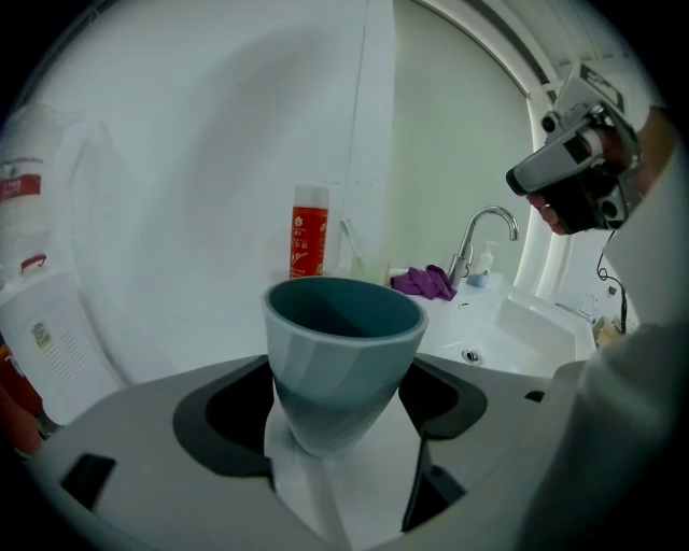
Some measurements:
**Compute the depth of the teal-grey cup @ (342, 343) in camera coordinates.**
40 millimeters

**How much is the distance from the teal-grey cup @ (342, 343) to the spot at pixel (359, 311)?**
66 millimeters

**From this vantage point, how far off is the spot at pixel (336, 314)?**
106 millimeters

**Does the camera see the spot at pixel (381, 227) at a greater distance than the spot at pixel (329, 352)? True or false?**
True

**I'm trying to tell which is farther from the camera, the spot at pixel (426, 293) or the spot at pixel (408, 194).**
The spot at pixel (408, 194)

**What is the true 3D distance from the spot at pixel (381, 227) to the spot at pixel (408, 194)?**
263 millimeters

